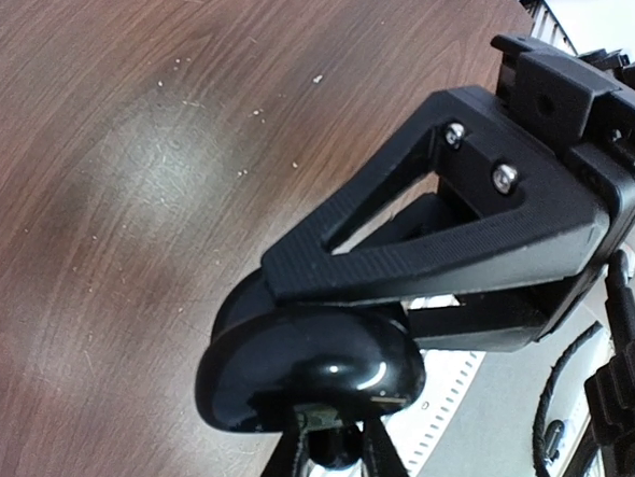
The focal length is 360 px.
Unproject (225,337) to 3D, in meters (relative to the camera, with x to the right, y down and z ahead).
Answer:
(-0.018, 0.019, 0.066)

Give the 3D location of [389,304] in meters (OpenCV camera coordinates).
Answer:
(0.016, 0.015, 0.080)

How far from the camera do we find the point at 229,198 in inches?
9.95

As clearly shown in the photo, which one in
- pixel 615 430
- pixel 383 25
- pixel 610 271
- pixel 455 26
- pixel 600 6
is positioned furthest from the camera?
pixel 600 6

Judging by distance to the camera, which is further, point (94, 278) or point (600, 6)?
point (600, 6)

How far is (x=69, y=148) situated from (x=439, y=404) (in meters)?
0.399

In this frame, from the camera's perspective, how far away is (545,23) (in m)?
0.432

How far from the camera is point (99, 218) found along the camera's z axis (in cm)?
21.6

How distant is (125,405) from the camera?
0.726 ft

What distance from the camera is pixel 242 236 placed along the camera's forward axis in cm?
25.7

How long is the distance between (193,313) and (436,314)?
19.2cm

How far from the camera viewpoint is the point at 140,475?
0.222 m

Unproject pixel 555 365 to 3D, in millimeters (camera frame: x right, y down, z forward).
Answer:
(338, 181, 417)

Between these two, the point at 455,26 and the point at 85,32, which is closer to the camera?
the point at 85,32

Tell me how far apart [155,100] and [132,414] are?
0.746ft

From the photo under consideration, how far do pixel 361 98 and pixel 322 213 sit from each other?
0.236m

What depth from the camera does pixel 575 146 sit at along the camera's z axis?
7.0 cm

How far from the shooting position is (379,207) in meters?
0.095

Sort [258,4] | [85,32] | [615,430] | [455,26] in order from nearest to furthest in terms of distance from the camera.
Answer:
1. [615,430]
2. [85,32]
3. [258,4]
4. [455,26]

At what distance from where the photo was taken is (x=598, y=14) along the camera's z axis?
1.271ft

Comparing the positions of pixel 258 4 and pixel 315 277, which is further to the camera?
pixel 258 4

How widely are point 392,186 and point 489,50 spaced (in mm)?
393

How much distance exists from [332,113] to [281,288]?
23.3 cm
